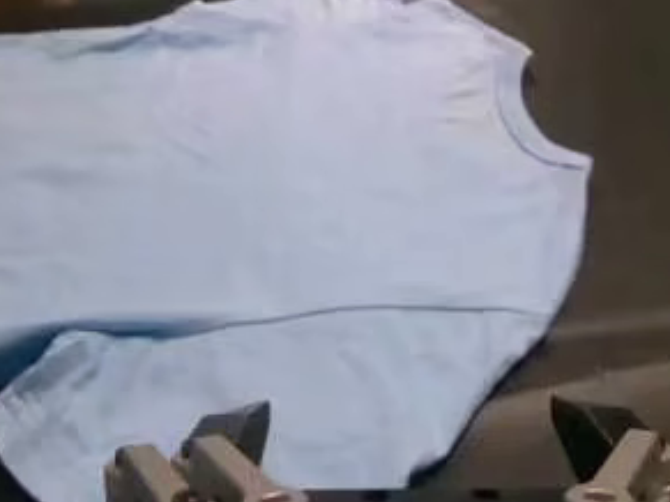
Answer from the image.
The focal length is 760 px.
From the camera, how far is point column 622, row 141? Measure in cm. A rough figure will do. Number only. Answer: 43
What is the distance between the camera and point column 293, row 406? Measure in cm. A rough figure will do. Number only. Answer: 29
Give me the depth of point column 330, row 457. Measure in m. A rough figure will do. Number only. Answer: 0.27
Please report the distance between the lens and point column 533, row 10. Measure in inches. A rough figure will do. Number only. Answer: 23
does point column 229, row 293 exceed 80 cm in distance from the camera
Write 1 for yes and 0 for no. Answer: 0
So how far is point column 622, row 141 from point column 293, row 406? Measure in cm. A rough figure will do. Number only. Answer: 26
